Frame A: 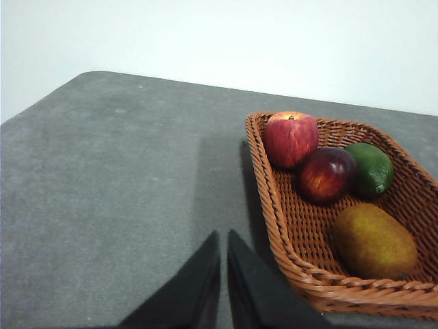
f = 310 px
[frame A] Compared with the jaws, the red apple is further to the right in the image.
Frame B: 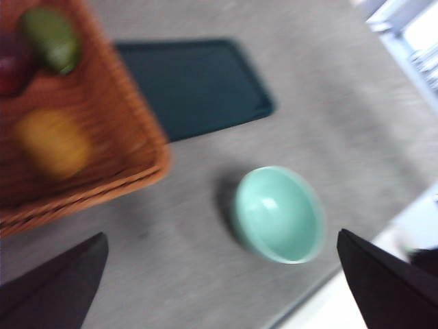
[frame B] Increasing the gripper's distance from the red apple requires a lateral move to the right.
